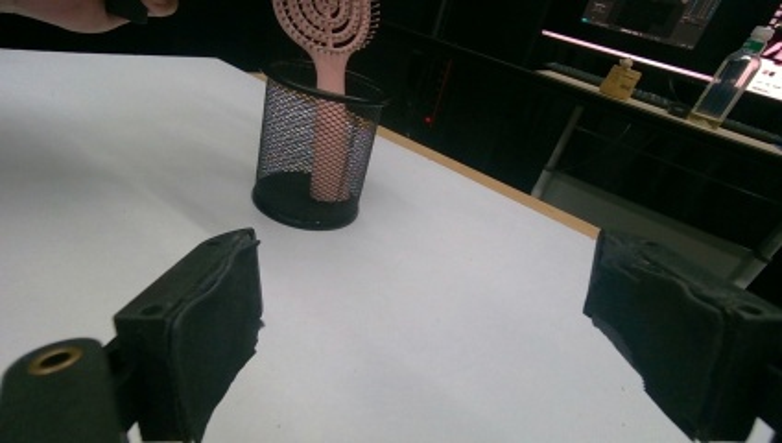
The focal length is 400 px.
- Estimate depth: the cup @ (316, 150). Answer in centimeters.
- 25.9 centimeters.
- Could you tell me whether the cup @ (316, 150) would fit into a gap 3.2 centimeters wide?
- nope
